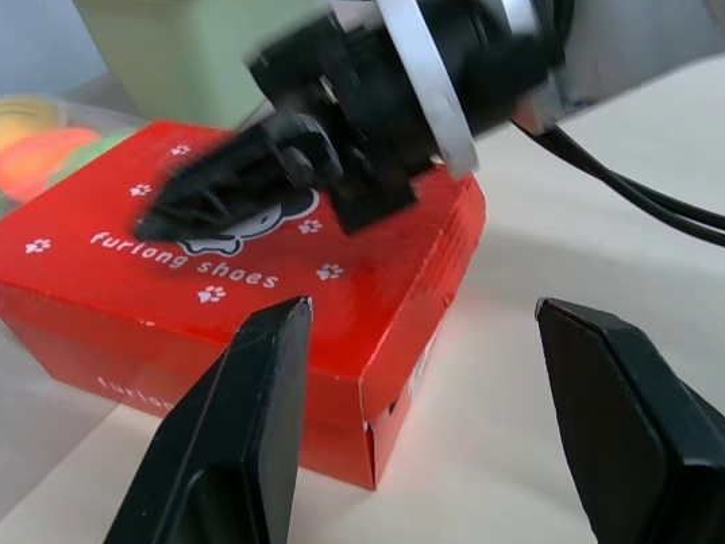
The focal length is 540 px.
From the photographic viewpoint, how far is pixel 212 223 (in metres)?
0.197

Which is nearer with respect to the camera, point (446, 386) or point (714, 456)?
point (714, 456)

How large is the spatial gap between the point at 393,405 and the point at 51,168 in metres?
0.333

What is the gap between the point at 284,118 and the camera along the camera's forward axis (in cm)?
16.0

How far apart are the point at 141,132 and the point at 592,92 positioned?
0.845 feet

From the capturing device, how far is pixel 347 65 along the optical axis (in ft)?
0.482

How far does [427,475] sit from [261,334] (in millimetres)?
177

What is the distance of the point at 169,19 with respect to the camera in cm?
41.0

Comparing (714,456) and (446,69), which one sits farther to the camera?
(446,69)

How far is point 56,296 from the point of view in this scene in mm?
216

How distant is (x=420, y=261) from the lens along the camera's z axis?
8.33 inches

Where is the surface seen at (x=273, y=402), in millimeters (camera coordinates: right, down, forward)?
(-11, 17, 69)

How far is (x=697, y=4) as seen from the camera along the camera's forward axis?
13.7 cm

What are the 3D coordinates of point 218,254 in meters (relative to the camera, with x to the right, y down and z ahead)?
(-0.060, -0.007, 0.226)

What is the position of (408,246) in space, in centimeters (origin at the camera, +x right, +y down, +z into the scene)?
(1.9, -1.0, 21.9)

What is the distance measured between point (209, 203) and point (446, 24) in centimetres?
9.7

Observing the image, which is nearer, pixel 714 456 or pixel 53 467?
pixel 714 456

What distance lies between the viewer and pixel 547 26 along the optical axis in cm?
14.6

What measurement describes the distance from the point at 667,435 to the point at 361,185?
128 millimetres

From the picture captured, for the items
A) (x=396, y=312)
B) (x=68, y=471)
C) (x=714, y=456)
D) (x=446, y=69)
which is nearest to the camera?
(x=714, y=456)

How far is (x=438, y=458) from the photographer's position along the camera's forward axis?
23.7 centimetres

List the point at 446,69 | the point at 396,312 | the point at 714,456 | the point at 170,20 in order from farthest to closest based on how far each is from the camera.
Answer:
the point at 170,20 → the point at 396,312 → the point at 446,69 → the point at 714,456

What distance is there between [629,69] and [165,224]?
6.47 inches
